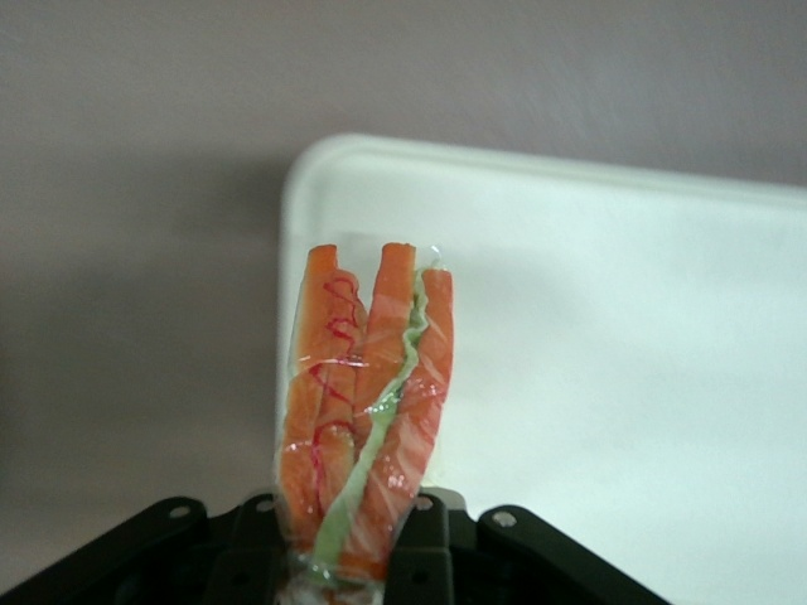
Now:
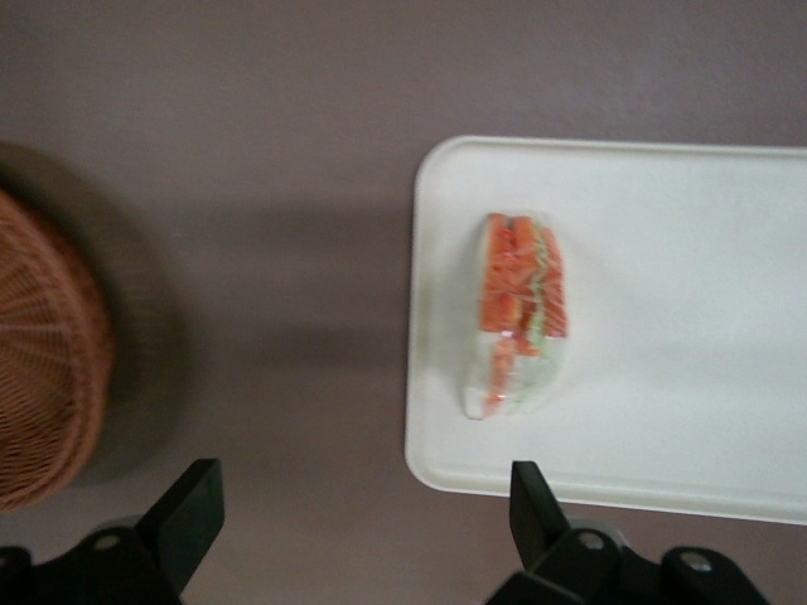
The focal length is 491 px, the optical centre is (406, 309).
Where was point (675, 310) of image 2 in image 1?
[629, 387]
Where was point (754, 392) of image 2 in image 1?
[718, 491]
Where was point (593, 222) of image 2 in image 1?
[530, 268]
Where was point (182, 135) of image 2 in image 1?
out of view
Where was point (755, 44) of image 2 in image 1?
[762, 42]
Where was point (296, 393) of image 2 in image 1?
[136, 463]
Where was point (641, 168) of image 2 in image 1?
[598, 200]
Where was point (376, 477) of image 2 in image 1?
hidden
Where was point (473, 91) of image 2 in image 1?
[372, 74]
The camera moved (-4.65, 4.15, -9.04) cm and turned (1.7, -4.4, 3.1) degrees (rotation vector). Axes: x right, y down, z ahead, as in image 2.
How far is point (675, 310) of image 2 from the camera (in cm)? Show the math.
Match in image 1: (629, 387)
Lens distortion: small
With the camera's turn undone = (629, 387) rotated by (-1.7, 4.4, -3.1) degrees = (682, 392)
Parallax in y = 392 - 310 = 82 px
Pixels from centre = 392 - 309 = 83 px
Depth = (focal length * move down - pixels from centre * move ahead) / parallax = (491 * 4.15 - 83 * (-9.04)) / 82 = (2037.65 - (-750.32)) / 82 = 2787.97 / 82 = 34.0 cm
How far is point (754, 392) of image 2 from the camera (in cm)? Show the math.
Match in image 1: (718, 491)
Lens distortion: small
With the camera's turn undone = (718, 491) rotated by (-1.7, 4.4, -3.1) degrees = (789, 499)
Parallax in y = 499 - 392 = 107 px
Pixels from centre = 499 - 309 = 190 px
Depth = (focal length * move down - pixels from centre * move ahead) / parallax = (491 * 4.15 - 190 * (-9.04)) / 107 = (2037.65 - (-1717.6)) / 107 = 3755.25 / 107 = 35.1 cm
